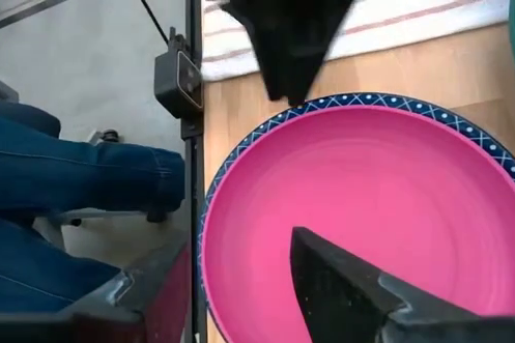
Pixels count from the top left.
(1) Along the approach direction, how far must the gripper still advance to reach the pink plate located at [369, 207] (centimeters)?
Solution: 11.7 cm
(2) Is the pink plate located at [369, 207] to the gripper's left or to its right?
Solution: Right
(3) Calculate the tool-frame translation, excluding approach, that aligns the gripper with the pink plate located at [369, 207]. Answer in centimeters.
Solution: Right by 9.8 cm / down by 4.1 cm
